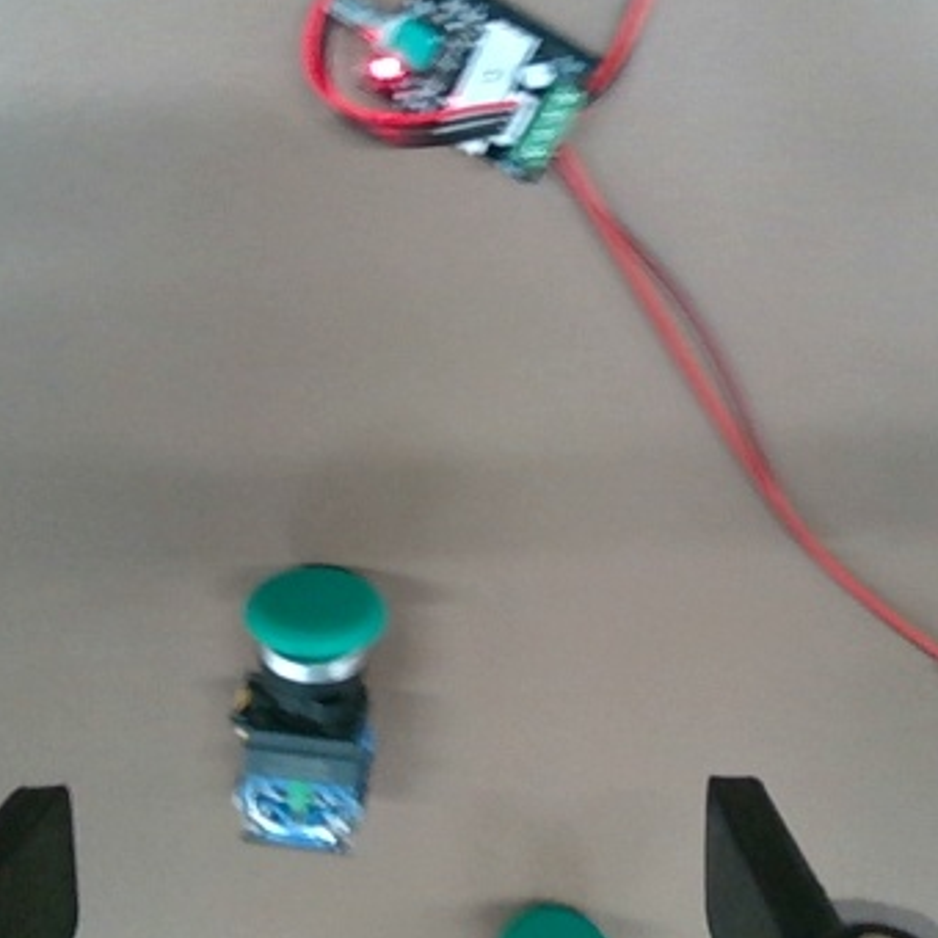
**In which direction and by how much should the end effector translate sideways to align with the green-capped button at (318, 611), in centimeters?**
Something like 2.9 centimeters left.

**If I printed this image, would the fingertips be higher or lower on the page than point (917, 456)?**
In the image, the fingertips appear lower than point (917, 456).

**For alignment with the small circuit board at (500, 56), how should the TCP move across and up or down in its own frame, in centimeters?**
Shift 1.9 centimeters right and 13.6 centimeters up.

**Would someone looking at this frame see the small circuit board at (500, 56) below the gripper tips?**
No.

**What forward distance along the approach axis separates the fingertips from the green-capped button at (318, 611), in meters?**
About 0.127 meters along the axis.

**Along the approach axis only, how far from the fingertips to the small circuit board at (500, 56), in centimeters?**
Estimated 10.4 centimeters.

